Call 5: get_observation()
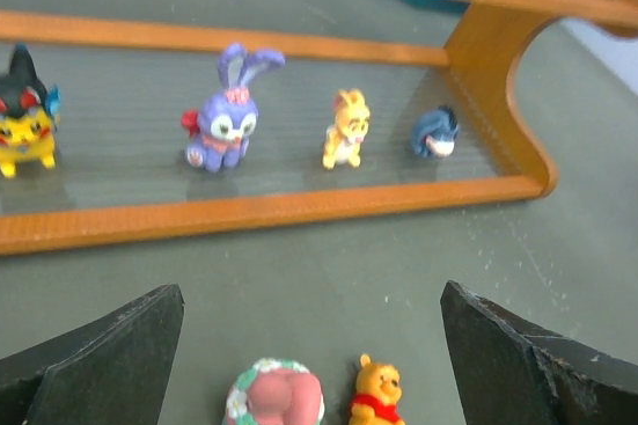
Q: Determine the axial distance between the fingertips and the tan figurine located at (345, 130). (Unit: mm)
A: 173
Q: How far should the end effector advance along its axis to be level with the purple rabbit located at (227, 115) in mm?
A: 140
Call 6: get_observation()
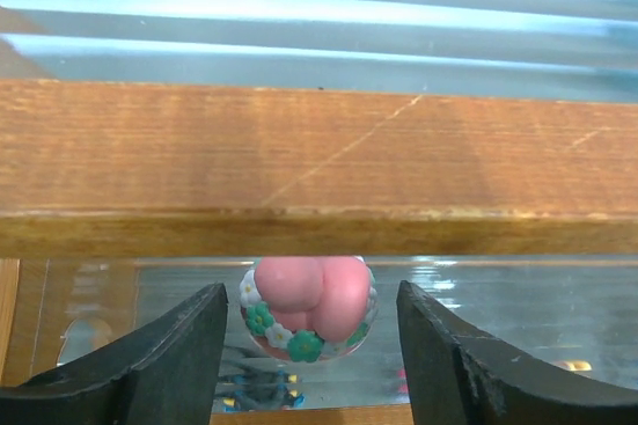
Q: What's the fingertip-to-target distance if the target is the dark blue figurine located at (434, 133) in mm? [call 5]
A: 241
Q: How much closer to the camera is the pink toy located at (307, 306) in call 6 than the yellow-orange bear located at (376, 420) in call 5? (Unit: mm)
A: 106
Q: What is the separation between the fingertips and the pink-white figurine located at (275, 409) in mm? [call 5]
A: 58
